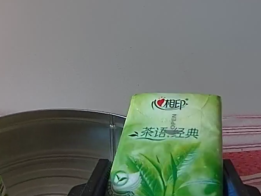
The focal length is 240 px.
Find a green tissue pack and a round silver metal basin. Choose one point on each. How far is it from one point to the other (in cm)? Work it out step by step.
Green tissue pack: pixel (168, 157), depth: about 10.7 cm
Round silver metal basin: pixel (36, 145), depth: about 24.3 cm
Offset in the image plane: about 14.8 cm
Depth offset = 24.3 - 10.7 = 13.6 cm
Straight-line distance = sqrt(offset in the image plane^2 + depth offset^2) = sqrt(14.8^2 + 13.6^2) = 20.1 cm
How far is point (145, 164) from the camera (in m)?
0.11
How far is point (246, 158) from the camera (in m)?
0.30
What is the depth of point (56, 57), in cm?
33.9
